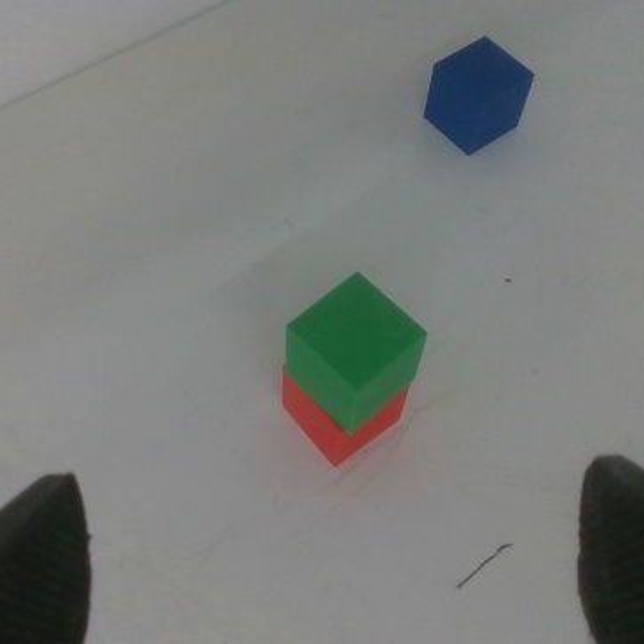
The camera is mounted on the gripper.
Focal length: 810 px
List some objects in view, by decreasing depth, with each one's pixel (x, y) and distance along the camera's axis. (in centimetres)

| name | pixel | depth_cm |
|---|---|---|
| blue cube | [478, 93] | 57.2 |
| red cube | [324, 432] | 45.0 |
| green cube | [353, 351] | 38.4 |

